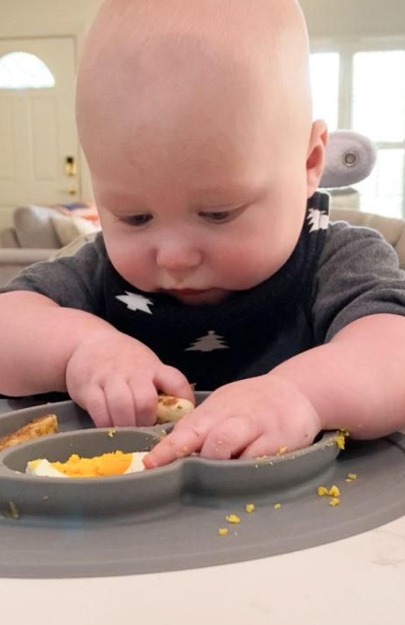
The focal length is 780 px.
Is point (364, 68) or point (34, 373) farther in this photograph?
point (364, 68)

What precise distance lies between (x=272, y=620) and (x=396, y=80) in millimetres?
6415

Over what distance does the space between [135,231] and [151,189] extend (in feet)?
0.20

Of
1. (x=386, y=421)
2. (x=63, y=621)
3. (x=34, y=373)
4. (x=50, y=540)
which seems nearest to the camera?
(x=63, y=621)

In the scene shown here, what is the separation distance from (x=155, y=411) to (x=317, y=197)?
1.16 feet

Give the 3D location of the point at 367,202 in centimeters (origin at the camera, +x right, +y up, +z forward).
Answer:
(135, 90, 637)

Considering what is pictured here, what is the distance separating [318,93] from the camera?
634 cm

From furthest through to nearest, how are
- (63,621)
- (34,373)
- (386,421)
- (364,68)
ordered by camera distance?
(364,68)
(34,373)
(386,421)
(63,621)

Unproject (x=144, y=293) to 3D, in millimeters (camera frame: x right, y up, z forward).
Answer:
(-56, 19, 757)

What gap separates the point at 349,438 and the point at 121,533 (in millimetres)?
218

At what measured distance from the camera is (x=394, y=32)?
616 cm

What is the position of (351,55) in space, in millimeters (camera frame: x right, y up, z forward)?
(1202, 2076, 6226)

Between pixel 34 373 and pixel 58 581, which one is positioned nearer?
pixel 58 581

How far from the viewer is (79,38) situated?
6.01 meters

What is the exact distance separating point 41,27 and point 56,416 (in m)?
6.01

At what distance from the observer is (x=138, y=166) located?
569 mm

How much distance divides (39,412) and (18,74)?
614cm

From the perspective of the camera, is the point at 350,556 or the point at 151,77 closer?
the point at 350,556

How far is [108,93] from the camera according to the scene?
574mm

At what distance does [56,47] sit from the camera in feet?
19.8

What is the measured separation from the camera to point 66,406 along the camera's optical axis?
0.63m

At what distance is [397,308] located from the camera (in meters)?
0.61

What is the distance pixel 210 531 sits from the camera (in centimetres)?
41
